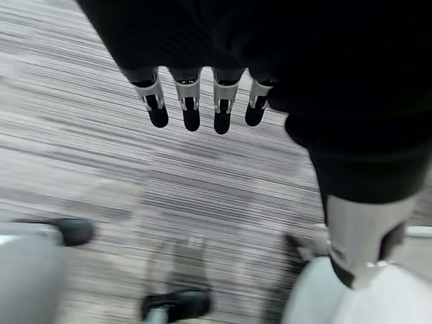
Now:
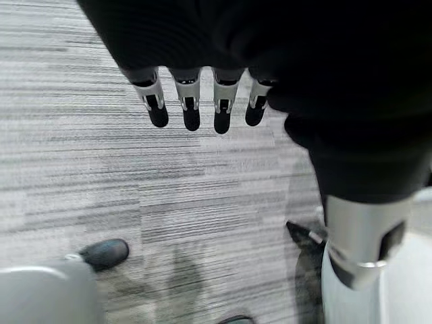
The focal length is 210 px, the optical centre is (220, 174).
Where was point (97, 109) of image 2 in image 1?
hidden
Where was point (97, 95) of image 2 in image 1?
hidden
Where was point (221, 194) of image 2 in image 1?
[228, 185]
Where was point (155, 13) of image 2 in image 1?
on the gripper
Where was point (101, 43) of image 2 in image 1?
hidden
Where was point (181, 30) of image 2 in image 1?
on the gripper
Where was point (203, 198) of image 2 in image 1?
[210, 183]
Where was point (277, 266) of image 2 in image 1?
[263, 272]
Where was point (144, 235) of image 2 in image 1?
[146, 201]
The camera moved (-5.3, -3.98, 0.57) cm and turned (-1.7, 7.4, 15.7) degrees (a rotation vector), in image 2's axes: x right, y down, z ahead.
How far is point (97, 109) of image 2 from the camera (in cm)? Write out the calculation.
Match in image 1: hidden, so can't triangulate
Depth ≈ 59.8 cm
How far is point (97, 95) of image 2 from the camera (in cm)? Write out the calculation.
Match in image 1: hidden, so can't triangulate
Depth ≈ 60.8 cm
